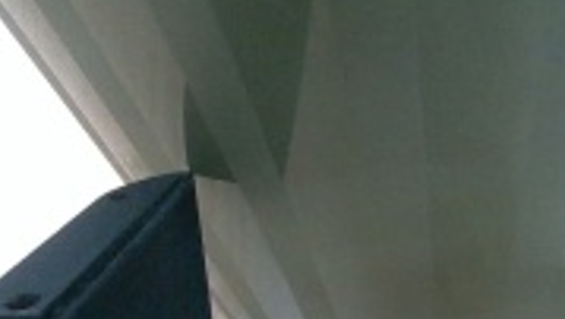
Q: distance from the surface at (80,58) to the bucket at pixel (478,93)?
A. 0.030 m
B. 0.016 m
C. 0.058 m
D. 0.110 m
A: C
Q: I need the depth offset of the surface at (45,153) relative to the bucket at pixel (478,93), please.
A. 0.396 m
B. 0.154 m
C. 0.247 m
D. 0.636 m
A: B
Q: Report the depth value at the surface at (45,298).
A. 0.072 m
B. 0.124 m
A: A
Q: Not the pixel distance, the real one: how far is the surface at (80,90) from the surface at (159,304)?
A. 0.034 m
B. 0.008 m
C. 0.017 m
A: A
